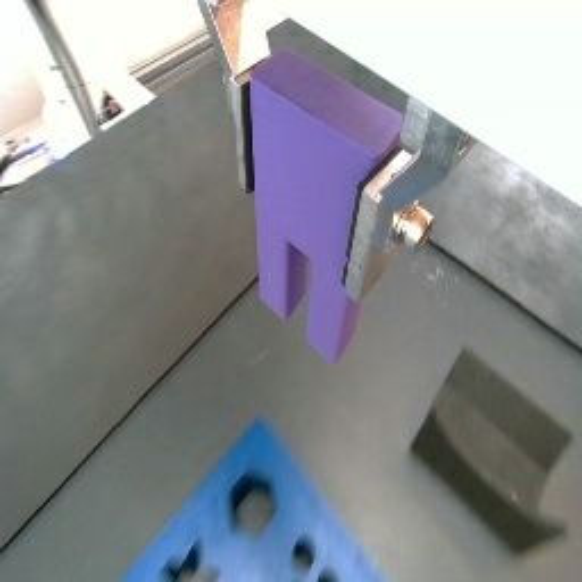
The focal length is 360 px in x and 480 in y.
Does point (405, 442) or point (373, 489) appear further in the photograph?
point (405, 442)

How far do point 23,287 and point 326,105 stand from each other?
1.144ft

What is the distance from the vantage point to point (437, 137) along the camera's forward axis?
0.310ft

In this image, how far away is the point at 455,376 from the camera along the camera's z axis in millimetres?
410

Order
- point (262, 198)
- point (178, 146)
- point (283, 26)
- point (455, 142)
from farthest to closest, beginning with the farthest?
point (283, 26) → point (178, 146) → point (262, 198) → point (455, 142)

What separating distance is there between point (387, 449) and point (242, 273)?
242 millimetres

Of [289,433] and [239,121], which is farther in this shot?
[289,433]

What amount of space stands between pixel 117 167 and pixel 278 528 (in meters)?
0.324

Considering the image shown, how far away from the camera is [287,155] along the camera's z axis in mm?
141

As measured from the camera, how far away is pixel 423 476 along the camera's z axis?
373 millimetres

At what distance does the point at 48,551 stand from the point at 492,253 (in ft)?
1.896

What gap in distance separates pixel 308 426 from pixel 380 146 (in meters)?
0.318

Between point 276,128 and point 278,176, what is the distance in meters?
0.018

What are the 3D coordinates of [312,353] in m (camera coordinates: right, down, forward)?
(0.035, 0.056, 0.444)

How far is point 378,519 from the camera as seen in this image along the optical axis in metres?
0.354

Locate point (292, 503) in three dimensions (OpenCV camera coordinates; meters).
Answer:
(0.007, 0.140, 0.314)

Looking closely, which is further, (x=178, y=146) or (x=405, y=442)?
(x=178, y=146)

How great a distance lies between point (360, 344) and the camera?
450 mm

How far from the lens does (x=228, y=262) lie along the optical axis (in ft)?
1.530

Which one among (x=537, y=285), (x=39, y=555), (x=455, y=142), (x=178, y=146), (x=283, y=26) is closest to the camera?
(x=455, y=142)

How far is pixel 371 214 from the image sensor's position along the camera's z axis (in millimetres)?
117

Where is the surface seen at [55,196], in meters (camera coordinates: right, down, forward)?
(-0.232, -0.074, 0.358)

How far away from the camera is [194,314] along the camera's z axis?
44.2cm
